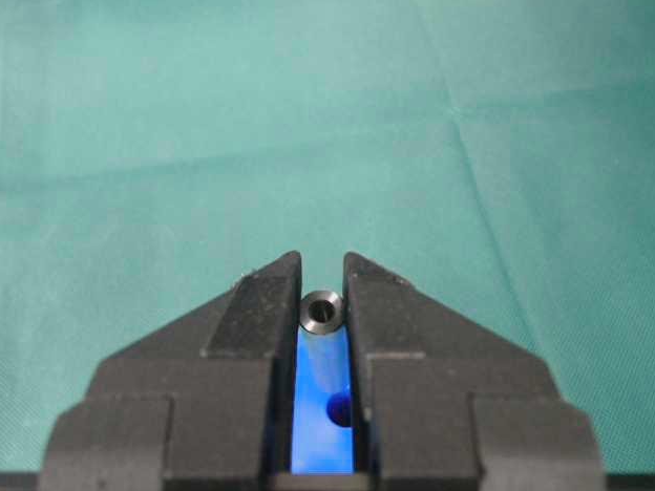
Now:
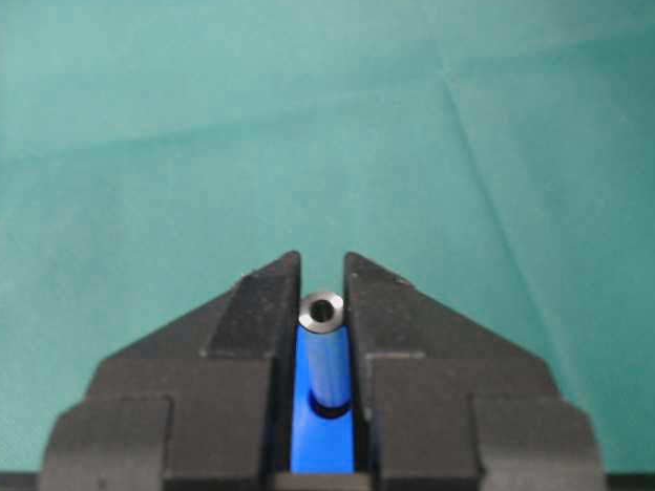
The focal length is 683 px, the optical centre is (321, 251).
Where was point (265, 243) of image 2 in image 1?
hidden
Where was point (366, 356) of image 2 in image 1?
on the gripper
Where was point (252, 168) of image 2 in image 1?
[275, 194]
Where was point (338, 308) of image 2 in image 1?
moved
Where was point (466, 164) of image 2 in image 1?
[471, 198]
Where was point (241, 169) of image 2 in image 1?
[266, 195]
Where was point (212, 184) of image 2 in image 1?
[239, 207]
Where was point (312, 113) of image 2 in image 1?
[331, 145]
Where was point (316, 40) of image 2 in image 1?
[336, 76]
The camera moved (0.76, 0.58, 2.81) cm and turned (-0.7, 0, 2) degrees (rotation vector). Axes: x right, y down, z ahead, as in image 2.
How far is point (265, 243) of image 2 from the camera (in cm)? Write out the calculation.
Same point in image 1: hidden, so can't triangulate
Depth ≈ 28.4 cm
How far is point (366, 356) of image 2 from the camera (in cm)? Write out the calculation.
Same point in image 1: it moves with the camera, so can't triangulate
Depth ≈ 10.3 cm
